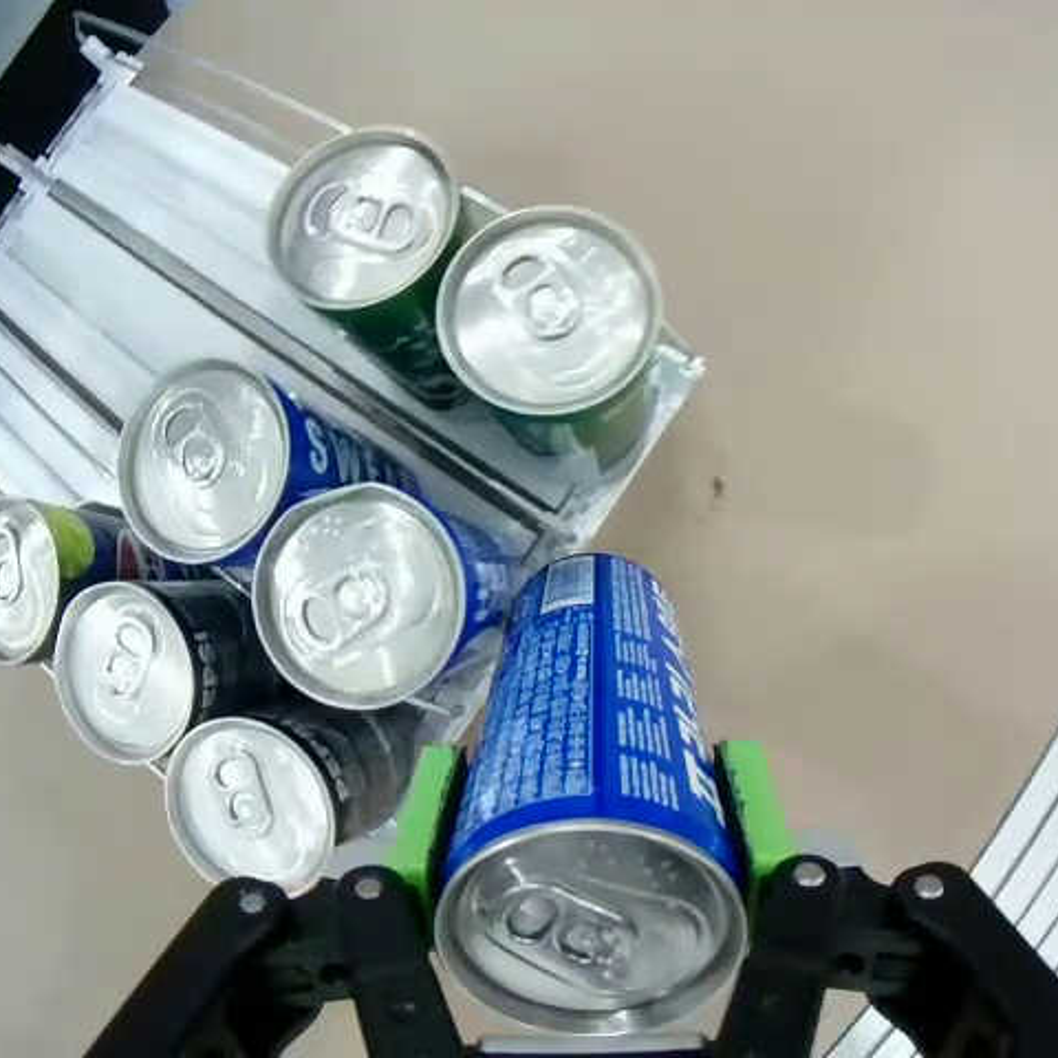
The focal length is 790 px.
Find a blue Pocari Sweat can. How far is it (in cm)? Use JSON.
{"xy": [591, 728], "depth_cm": 12.7}
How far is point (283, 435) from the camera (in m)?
0.181
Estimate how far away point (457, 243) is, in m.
0.190
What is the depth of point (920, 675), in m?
0.310
